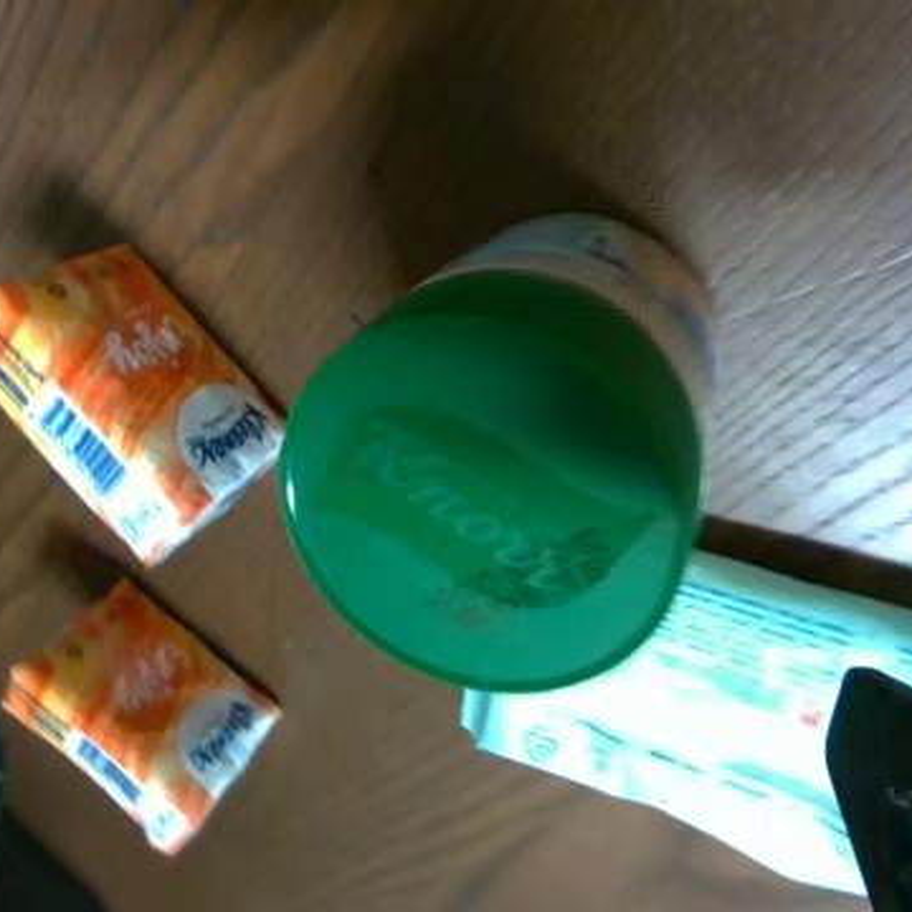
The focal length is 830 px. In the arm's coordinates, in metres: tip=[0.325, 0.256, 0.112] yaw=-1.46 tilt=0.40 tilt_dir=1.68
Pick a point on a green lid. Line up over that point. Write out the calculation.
Green lid: pixel (495, 439)
Going straight down, the gripper lands at: (498, 583)
Gap right in the picture ≈ -0.002 m
Gap up in the picture ≈ 0.023 m
Picture right, in the arm's axes = (cos(yaw), sin(yaw)) = (cos(-1.46), sin(-1.46)) = (0.111, -0.994)
Picture up, in the arm's axes = (-sin(yaw), cos(yaw)) = (0.994, 0.111)
Move = gap right × picture right + gap up × picture up = -0.002 × (0.111, -0.994) + 0.023 × (0.994, 0.111) = (0.023, 0.005) m
New position = tip + move = (0.325, 0.256) + (0.023, 0.005) = (0.348, 0.261) m
Length of the move = √(0.023² + 0.005²) = 0.024 m
Lined up already (within 0.02 m)? 0.024 ≥ 0.02, so no
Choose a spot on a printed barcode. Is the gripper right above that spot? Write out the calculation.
Printed barcode: pixel (62, 421)
Going straight down, the gripper lands at: (498, 583)
Gap right in the picture ≈ -0.120 m
Gap up in the picture ≈ -0.005 m, ignoring height (the point only appears above the landing spot because of the viewpoint)
Picture right, in the arm's axes = (cos(yaw), sin(yaw)) = (cos(-1.46), sin(-1.46)) = (0.111, -0.994)
Picture up, in the arm's axes = (-sin(yaw), cos(yaw)) = (0.994, 0.111)
Move = gap right × picture right + gap up × picture up = -0.120 × (0.111, -0.994) + (-0.005) × (0.994, 0.111) = (-0.018, 0.119) m
New position = tip + move = (0.325, 0.256) + (-0.018, 0.119) = (0.307, 0.375) m
Length of the move = √((-0.018)² + 0.119²) = 0.120 m
Lined up (within 0.02 m)? 0.120 ≥ 0.02, so no
